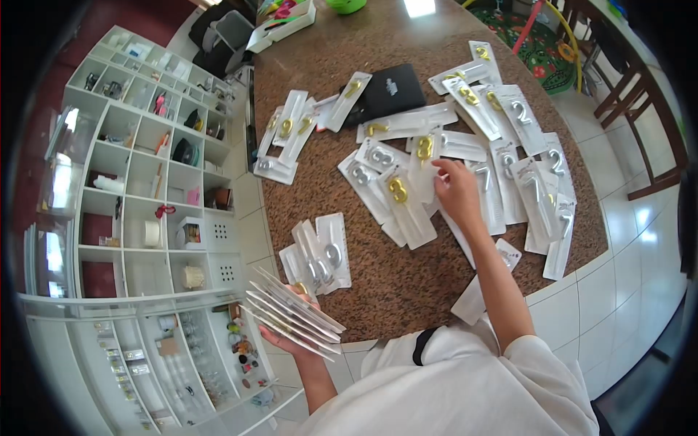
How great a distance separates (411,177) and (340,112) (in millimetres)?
237

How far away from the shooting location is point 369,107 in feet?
1.493

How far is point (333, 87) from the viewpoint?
0.520 meters

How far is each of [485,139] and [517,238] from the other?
199 mm

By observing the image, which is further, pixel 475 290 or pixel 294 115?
pixel 294 115

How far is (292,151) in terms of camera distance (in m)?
0.545

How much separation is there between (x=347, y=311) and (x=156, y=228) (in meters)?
1.642

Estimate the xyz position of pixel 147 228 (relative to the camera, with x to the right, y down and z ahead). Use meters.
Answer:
(-1.624, 0.052, 1.187)

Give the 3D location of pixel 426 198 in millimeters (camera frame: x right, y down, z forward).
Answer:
(130, -43, 392)

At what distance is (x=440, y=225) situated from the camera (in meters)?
0.396

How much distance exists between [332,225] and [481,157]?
0.337m

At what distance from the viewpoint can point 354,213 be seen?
1.525ft

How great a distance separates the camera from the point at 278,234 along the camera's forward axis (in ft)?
1.768

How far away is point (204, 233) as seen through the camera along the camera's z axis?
1.479 m

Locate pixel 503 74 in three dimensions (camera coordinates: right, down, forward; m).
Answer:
(0.354, -0.353, 0.357)

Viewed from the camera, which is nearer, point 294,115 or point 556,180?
point 556,180

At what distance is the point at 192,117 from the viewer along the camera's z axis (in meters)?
1.777

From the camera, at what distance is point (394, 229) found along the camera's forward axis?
423 millimetres

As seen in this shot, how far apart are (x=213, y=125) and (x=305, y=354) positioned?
2538mm

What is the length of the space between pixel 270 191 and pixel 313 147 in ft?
0.540
